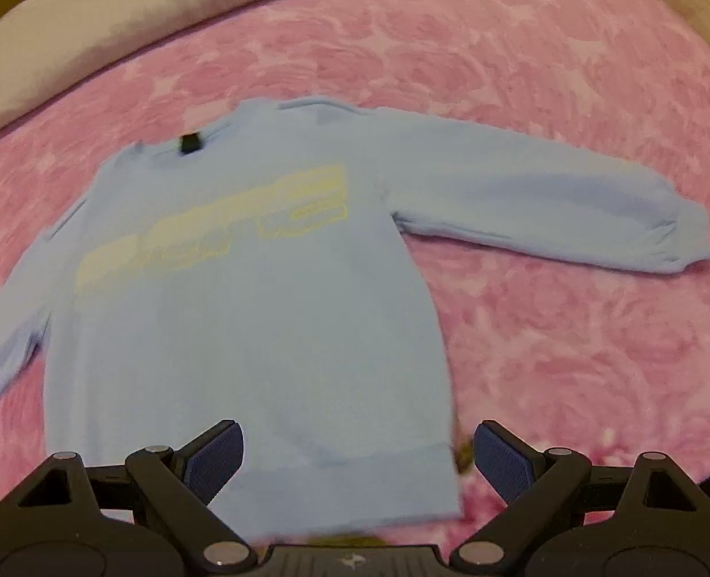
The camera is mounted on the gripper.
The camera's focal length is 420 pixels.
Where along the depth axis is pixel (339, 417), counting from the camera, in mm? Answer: approx. 352 mm
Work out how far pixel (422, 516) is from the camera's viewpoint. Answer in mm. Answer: approx. 302 mm
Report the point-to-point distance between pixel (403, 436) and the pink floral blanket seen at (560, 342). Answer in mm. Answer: approx. 167 mm
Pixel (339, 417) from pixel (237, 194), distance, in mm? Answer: approx. 288 mm
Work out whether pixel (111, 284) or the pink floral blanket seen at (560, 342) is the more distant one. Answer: pixel (111, 284)
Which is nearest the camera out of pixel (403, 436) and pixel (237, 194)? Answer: pixel (403, 436)
